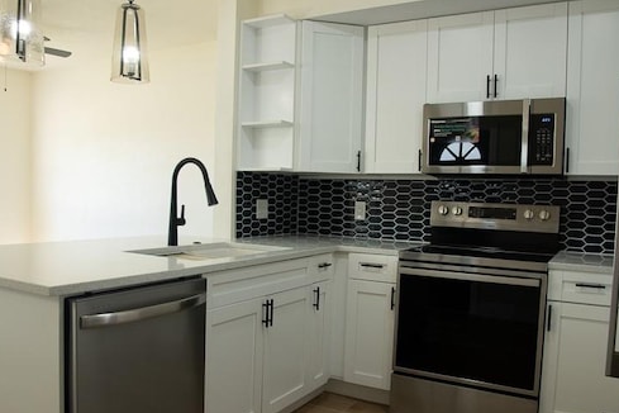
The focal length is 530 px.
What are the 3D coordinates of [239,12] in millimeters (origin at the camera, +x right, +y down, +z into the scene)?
(-429, -1192, 3291)

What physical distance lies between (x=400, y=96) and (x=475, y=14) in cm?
61

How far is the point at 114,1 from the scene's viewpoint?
158 inches

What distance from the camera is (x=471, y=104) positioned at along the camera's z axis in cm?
298

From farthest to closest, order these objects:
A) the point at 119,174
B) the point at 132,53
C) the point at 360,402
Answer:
1. the point at 119,174
2. the point at 360,402
3. the point at 132,53

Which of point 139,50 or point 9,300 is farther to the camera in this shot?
point 139,50

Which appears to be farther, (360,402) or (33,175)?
(33,175)

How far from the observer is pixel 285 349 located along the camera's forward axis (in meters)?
2.73

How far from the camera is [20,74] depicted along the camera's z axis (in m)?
6.50

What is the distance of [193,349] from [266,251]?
888 mm

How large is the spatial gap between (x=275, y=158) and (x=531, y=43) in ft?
5.16

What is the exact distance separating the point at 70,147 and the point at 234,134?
377 centimetres

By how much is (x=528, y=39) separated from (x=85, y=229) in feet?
16.6

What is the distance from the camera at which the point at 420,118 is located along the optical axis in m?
3.20

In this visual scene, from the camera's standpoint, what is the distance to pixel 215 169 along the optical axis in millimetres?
3337

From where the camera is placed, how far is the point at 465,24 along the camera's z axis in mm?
3084

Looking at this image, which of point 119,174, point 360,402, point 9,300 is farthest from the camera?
point 119,174

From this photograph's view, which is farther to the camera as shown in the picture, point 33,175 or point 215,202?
point 33,175

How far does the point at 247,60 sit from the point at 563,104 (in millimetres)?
1815

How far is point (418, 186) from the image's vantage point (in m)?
3.50

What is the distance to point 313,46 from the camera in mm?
3245

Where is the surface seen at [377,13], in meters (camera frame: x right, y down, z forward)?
(0.40, -1.13, 3.15)

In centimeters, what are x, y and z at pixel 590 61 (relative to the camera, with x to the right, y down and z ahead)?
(145, -75, 279)
